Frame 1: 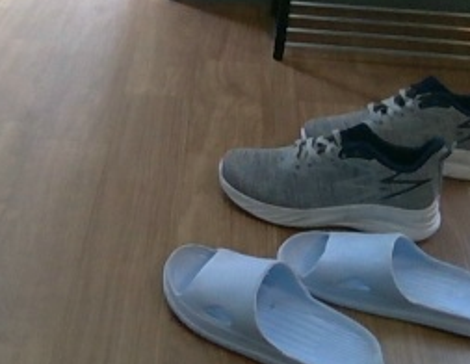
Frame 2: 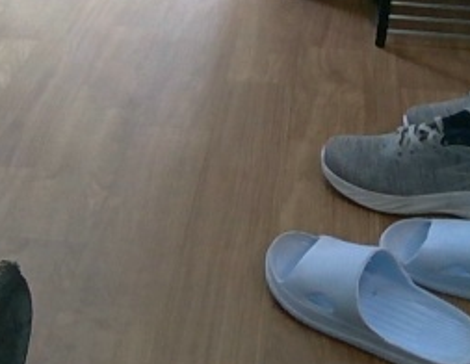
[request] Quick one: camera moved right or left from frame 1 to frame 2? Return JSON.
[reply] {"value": "left"}
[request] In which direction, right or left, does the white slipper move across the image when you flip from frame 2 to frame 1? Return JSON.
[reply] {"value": "left"}
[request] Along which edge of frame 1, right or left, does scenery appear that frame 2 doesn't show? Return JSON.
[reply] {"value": "right"}
